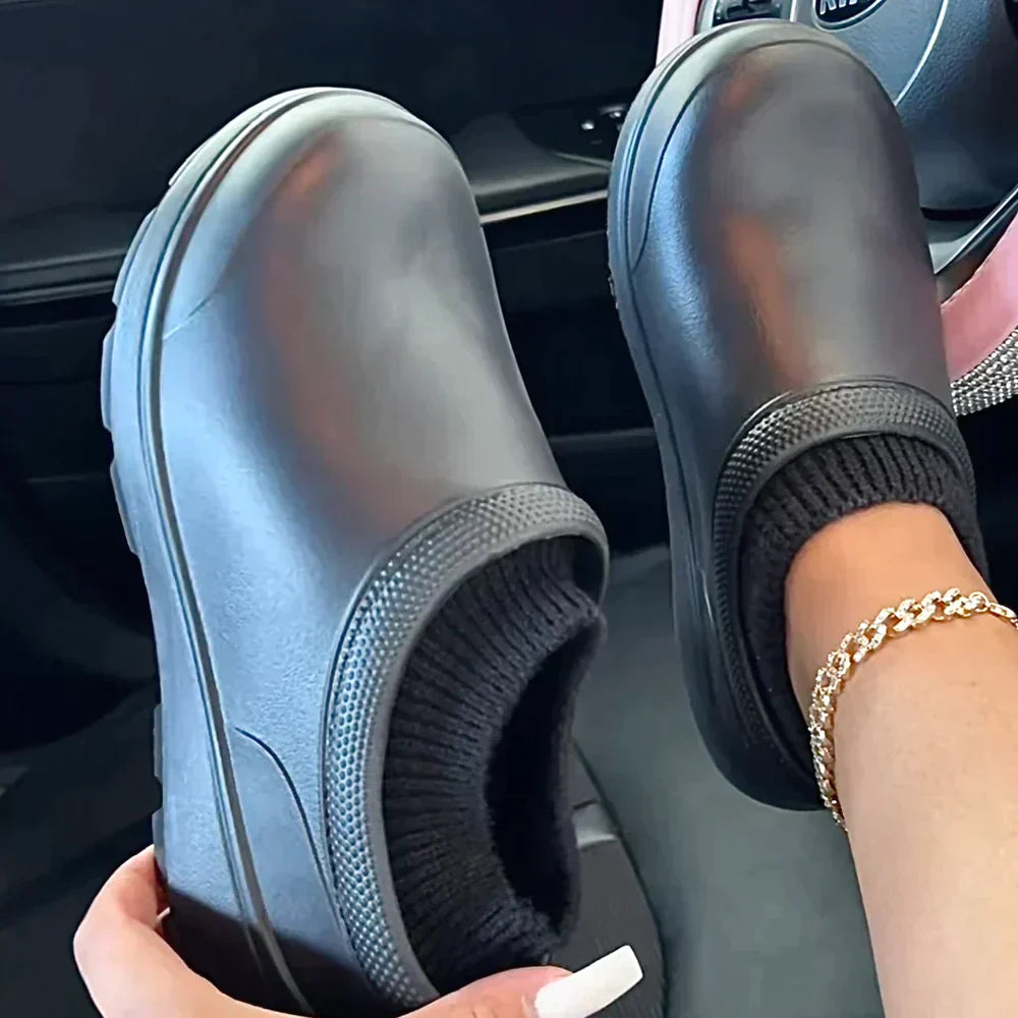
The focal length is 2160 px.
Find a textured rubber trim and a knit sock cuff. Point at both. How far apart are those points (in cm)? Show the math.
Textured rubber trim: at (376, 684), depth: about 56.6 cm
Knit sock cuff: at (490, 768), depth: about 61.5 cm
Offset across the image: about 4.0 cm
Depth offset = 61.5 - 56.6 = 4.9 cm
Distance = sqrt(offset across the image^2 + depth offset^2) = sqrt(4.0^2 + 4.9^2) = 6.3 cm
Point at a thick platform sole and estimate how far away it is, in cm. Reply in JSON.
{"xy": [693, 618], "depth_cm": 70.2}
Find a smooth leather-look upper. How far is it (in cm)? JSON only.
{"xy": [768, 327], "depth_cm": 69.3}
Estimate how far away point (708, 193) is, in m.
0.706
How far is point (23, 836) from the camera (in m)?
0.838
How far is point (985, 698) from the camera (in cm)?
56.9
